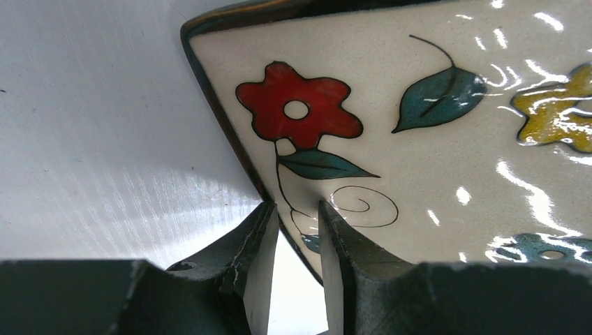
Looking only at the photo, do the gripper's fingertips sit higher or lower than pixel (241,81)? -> lower
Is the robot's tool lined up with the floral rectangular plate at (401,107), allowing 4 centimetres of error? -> no
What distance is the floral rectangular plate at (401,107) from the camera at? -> approximately 10.9 centimetres
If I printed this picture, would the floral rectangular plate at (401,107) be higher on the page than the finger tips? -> yes
